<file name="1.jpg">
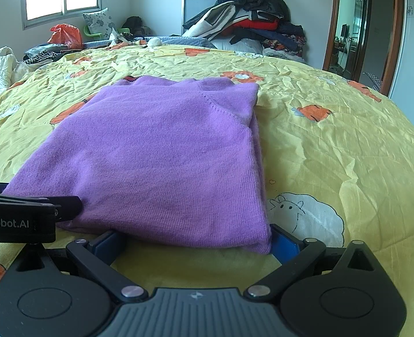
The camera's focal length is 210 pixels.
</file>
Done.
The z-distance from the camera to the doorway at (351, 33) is 9.6ft.
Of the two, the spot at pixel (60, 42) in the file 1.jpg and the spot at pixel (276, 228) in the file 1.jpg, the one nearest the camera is the spot at pixel (276, 228) in the file 1.jpg.
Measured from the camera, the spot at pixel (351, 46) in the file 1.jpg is 10.0ft away.
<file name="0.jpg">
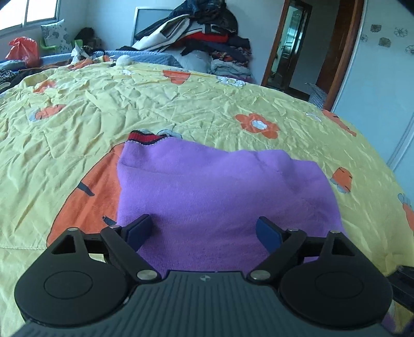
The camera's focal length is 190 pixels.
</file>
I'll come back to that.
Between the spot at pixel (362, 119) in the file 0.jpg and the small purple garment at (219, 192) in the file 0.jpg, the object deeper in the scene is the spot at pixel (362, 119) in the file 0.jpg.
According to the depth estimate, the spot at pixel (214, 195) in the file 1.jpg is 0.5ft from the camera.
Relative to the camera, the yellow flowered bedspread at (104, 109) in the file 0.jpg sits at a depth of 1.0ft.
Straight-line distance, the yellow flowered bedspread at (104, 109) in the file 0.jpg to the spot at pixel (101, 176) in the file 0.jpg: 0.6ft.
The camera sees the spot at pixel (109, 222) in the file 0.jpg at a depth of 0.5ft.
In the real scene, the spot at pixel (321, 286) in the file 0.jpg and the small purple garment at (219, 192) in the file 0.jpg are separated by 0.4ft, point to point.
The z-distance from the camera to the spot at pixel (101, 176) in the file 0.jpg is 0.7ft.
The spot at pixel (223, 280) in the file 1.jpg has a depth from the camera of 0.4ft.
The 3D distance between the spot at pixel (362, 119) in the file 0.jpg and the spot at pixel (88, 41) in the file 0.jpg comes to 10.1ft.
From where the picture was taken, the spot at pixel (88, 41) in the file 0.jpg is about 5.9ft away.
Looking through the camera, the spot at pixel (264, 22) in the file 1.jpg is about 5.2ft away.
